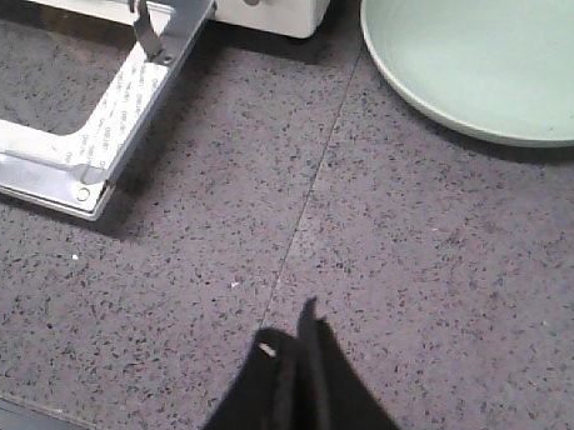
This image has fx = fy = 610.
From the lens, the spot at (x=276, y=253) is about 33.2 centimeters away.
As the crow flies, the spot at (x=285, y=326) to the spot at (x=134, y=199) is 11.6 centimeters.
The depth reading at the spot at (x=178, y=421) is 28.7 centimeters.
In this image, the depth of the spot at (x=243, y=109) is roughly 38.6 centimeters.
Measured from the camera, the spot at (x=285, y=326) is 31.0 centimeters away.
